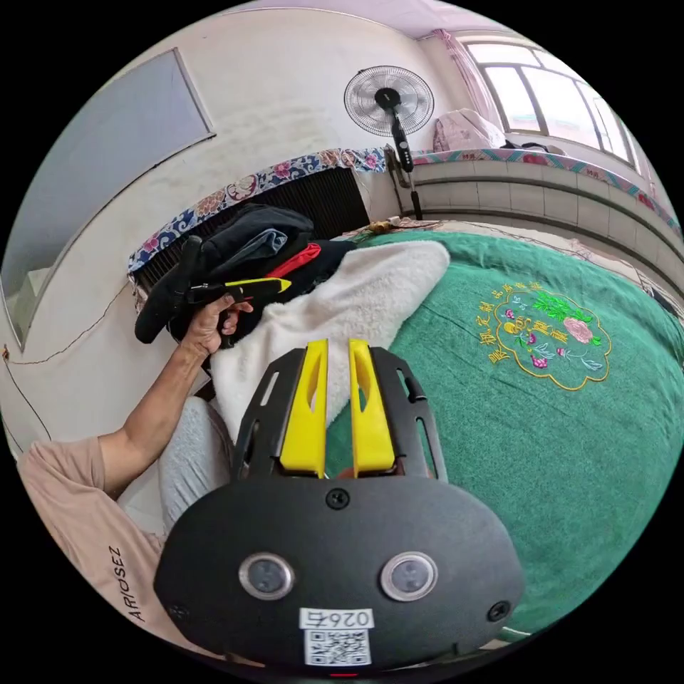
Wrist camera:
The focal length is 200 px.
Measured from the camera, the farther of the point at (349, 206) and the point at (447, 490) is the point at (349, 206).
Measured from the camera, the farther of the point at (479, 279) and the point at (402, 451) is the point at (479, 279).
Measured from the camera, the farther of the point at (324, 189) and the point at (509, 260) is the point at (324, 189).
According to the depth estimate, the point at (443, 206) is 1129 mm from the camera.
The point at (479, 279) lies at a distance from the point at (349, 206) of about 990 mm.
